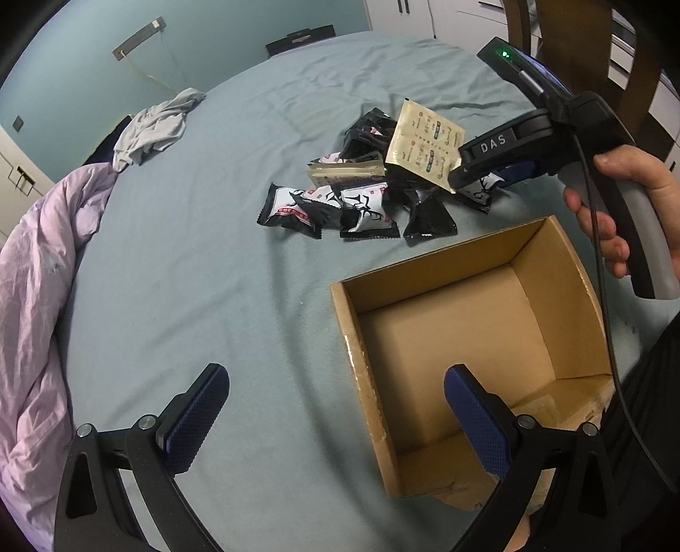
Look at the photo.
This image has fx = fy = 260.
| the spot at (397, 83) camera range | 14.1 inches. |
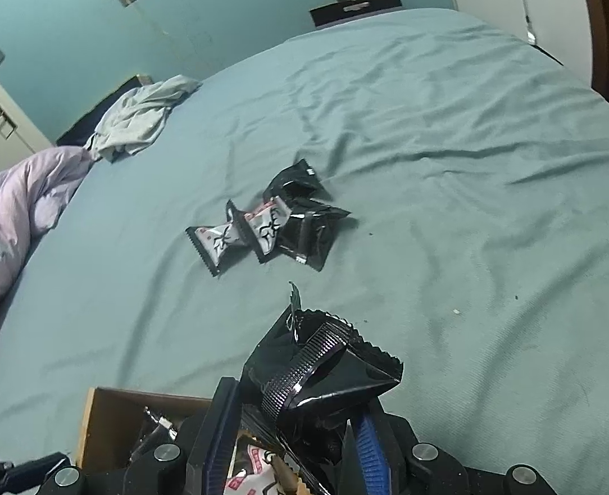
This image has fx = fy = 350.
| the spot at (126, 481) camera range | 2.2 inches. |
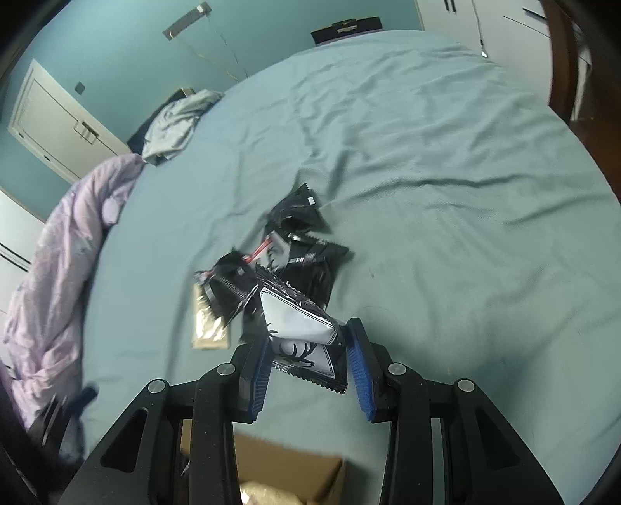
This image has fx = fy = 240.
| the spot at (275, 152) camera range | 12.8 inches. |
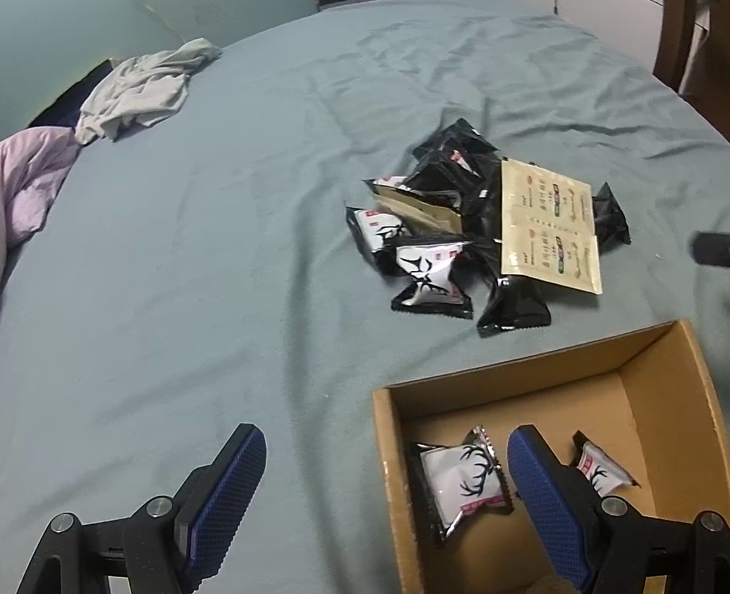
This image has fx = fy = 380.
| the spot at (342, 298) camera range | 10.8 inches. |
